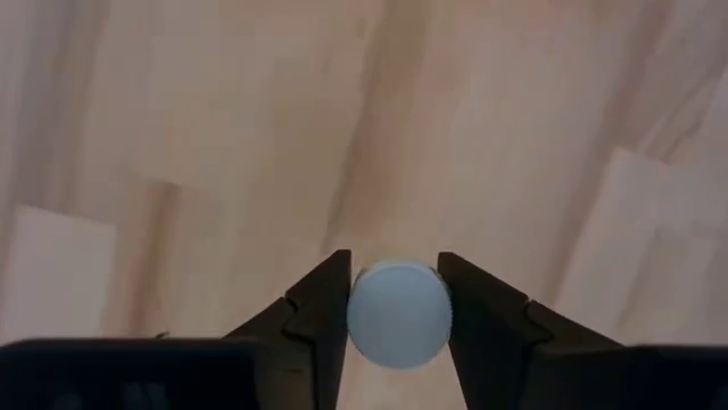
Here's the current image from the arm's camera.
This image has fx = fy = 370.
What's the camera depth reading for the white cap at (x=398, y=316), in cm? No need to be exact. Number only.

9

Could you estimate how far pixel (x=174, y=189) is from the camera, in cm? No need to be exact. Number only.

17

Give an estimate of the distance between the white cap at (x=398, y=316) and pixel (x=579, y=46). [cm] No need to be exact. Number only.

18

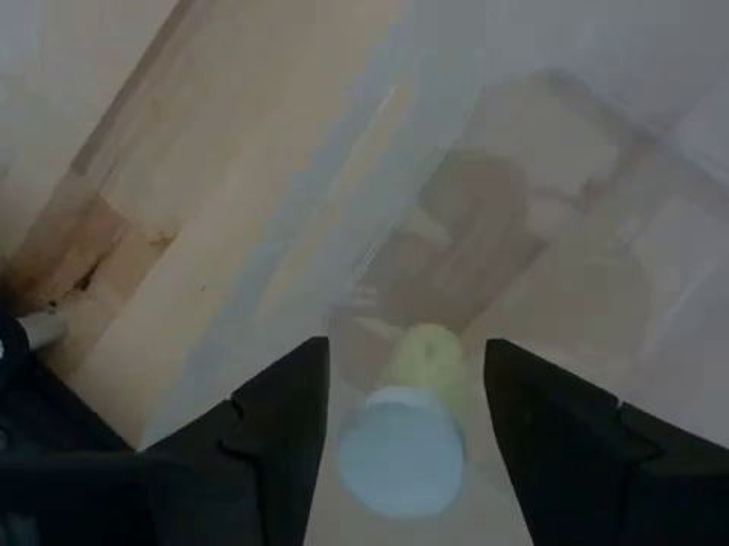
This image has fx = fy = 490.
What's the camera depth reading for the small whitish bottle at (x=407, y=417), in cm? No need to be exact. Number only.

9

Could you estimate how far pixel (x=468, y=304) is from the camera, in cm? No need to be exact. Number only.

15

Give an estimate of the distance between the small whitish bottle at (x=407, y=417) and pixel (x=220, y=149). [cm] No need to be exact. Number only.

12

